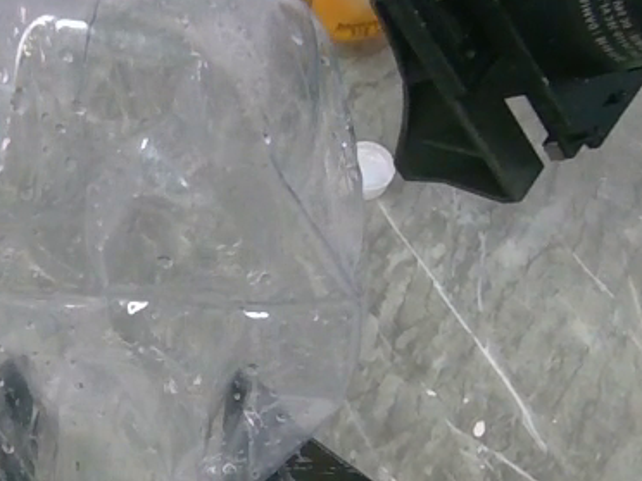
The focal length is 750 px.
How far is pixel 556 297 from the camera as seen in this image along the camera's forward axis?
429mm

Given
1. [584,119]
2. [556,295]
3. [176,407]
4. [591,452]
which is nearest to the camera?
[176,407]

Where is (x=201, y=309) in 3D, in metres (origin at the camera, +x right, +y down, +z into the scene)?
(-0.017, 0.010, 0.105)

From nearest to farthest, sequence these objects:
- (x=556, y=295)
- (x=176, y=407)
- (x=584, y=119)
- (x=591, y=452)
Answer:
1. (x=176, y=407)
2. (x=584, y=119)
3. (x=591, y=452)
4. (x=556, y=295)

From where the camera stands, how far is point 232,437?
0.341 feet

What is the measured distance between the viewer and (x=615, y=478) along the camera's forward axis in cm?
39.1

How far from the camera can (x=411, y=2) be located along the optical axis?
0.876ft

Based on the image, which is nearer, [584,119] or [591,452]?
[584,119]

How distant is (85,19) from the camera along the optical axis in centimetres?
11.2

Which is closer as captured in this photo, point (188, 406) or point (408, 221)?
point (188, 406)

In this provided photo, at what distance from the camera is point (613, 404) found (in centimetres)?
40.7

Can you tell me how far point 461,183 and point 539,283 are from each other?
11.2 centimetres

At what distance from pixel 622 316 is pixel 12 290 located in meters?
0.388

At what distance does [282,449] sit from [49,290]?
3.9 cm

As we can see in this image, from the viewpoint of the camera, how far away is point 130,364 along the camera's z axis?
0.100 m

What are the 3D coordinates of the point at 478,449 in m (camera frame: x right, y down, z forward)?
(0.077, 0.105, 0.387)

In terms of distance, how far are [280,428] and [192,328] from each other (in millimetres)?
19

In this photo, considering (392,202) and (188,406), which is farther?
(392,202)

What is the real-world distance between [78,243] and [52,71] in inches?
1.08

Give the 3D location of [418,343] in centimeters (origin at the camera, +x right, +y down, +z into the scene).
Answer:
(4.9, 5.5, 40.6)

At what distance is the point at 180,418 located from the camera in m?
0.101

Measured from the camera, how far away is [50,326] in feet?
0.320

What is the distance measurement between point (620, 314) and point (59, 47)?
38.0cm
